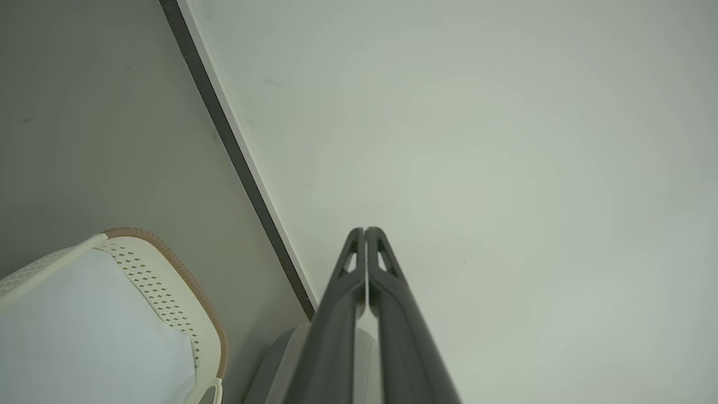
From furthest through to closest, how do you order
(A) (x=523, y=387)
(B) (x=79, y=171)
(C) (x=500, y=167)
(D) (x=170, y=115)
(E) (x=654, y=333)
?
(A) (x=523, y=387)
(E) (x=654, y=333)
(C) (x=500, y=167)
(D) (x=170, y=115)
(B) (x=79, y=171)

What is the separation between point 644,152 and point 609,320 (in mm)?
585

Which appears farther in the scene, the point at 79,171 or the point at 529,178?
the point at 529,178

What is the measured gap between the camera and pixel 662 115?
581mm

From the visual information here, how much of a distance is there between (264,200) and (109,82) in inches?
16.65

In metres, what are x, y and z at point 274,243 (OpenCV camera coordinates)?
(-0.280, 0.095, 0.891)

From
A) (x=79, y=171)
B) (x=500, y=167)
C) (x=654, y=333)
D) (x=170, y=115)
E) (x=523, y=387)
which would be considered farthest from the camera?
(x=523, y=387)

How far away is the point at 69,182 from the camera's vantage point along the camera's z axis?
394mm

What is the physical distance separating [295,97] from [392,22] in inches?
10.75

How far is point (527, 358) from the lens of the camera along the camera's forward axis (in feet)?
3.358

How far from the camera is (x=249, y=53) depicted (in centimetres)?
62.6

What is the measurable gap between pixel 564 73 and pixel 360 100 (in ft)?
1.454

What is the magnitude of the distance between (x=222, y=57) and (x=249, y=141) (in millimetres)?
204

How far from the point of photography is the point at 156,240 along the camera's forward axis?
0.361 metres

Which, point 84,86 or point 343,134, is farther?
point 343,134

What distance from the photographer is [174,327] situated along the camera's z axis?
0.453m

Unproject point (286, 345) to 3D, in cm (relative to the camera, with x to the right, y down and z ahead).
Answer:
(-19.4, 34.7, 71.6)

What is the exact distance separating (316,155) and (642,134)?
2.569 ft

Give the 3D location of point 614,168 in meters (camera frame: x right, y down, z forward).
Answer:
(0.627, -0.112, 0.653)

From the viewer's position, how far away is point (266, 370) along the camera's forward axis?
680mm

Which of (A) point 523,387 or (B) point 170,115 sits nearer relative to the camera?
(B) point 170,115

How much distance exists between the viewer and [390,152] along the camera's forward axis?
0.703 metres

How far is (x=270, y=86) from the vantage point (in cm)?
65.8
